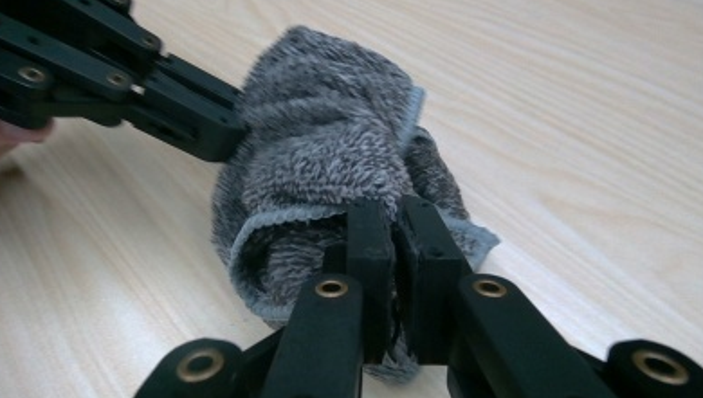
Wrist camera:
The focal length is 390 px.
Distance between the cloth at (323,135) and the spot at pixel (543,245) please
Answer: 4.9 inches
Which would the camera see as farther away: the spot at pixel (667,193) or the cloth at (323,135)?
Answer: the spot at pixel (667,193)
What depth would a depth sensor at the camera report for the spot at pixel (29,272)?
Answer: 7.1 inches
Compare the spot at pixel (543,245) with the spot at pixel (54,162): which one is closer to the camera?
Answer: the spot at pixel (543,245)
